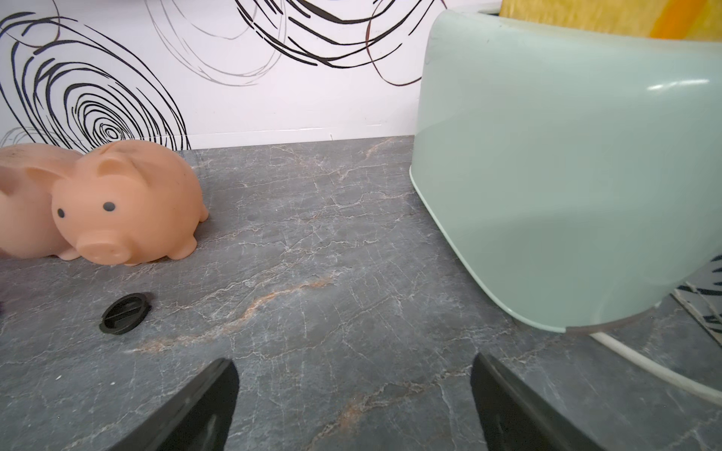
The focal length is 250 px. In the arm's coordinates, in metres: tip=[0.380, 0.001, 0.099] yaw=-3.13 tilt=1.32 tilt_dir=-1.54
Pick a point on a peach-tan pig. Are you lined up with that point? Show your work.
Peach-tan pig: pixel (129, 209)
Spot straight below the gripper: (372, 435)
Error right in the image: about -0.190 m
Error up in the image: about 0.123 m
Image right, in the arm's axes = (cos(yaw), sin(yaw)) = (cos(-3.13), sin(-3.13)) = (-1.000, -0.012)
Image up, in the arm's axes = (-sin(yaw), cos(yaw)) = (0.012, -1.000)
Move = error right * image right + error up * image up = -0.190 * (-1.000, -0.012) + 0.123 * (0.012, -1.000) = (0.191, -0.121) m
New position = tip + move = (0.380, 0.001) + (0.191, -0.121) = (0.571, -0.120) m
Distance to move = sqrt(0.191^2 + (-0.121)^2) = 0.226 m
Lined up (within 0.02 m)? 0.226 >= 0.02, so no
